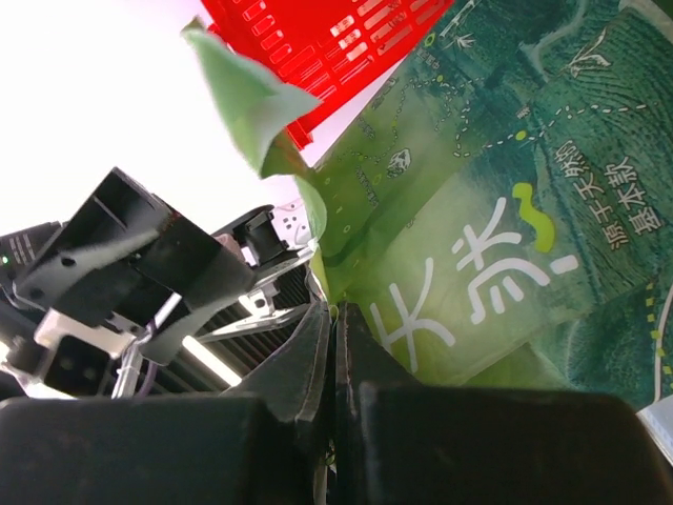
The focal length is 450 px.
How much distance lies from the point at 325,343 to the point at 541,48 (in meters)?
0.129

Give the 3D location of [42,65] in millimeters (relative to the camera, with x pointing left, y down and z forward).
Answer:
(496, -315, 750)

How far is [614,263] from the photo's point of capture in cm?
11.8

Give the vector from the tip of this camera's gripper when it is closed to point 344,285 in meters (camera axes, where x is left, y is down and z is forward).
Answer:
(-0.010, -0.005, 0.015)

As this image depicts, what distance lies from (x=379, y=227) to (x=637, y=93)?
91mm

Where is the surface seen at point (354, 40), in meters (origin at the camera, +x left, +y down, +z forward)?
(-0.019, -0.223, 0.472)

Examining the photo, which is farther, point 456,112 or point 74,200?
point 74,200

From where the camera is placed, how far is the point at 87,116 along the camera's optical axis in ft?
2.643

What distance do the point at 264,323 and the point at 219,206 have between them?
0.281 metres

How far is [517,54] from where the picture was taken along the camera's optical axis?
163 mm

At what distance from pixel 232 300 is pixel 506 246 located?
206 millimetres

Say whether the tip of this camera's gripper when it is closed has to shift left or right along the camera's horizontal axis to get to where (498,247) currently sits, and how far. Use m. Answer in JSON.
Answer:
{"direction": "right", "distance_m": 0.056}

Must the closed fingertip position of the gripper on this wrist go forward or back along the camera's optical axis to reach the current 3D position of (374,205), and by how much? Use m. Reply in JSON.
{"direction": "forward", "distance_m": 0.035}

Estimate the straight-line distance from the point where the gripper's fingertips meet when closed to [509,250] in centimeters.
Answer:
6.3

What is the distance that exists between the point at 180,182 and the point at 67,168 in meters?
0.205

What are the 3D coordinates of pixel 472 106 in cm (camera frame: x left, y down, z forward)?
(-5.2, -5.5, 17.1)

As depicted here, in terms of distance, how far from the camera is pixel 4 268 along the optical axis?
1.102ft

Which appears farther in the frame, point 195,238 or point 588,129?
point 195,238

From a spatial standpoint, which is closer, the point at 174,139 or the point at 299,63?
the point at 299,63

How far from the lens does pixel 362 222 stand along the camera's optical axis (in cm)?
18.3

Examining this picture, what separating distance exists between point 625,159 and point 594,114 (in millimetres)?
18

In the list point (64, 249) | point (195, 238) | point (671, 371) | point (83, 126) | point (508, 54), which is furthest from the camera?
point (83, 126)

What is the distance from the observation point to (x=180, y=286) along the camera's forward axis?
33.5cm

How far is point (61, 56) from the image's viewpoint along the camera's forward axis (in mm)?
748

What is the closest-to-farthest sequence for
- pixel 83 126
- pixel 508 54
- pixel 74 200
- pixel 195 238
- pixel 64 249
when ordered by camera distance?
pixel 508 54
pixel 64 249
pixel 195 238
pixel 83 126
pixel 74 200

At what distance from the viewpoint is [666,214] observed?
0.113 metres

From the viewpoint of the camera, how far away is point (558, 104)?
0.139 m
